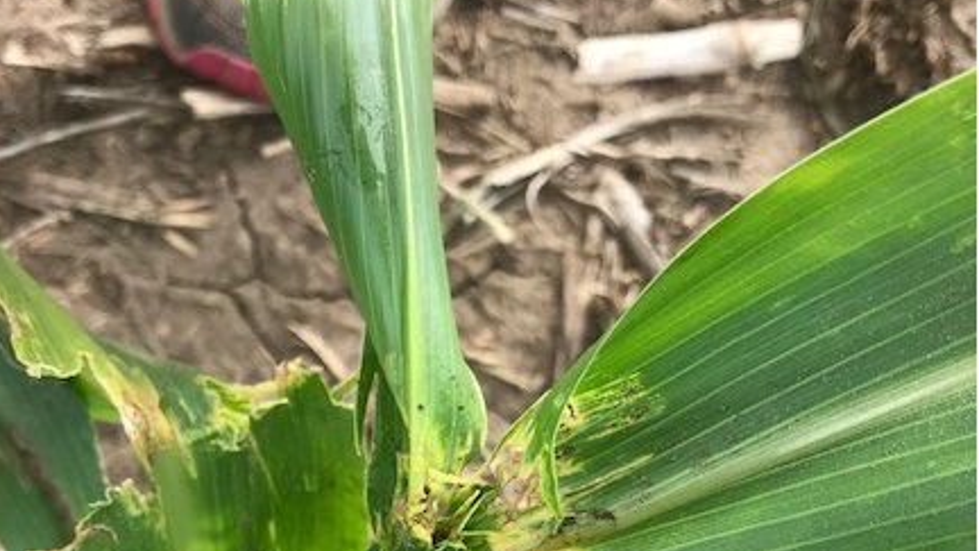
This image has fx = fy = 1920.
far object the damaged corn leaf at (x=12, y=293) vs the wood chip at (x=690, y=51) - the wood chip
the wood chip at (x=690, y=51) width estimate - 0.019 m
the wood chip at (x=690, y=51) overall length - 0.092 m
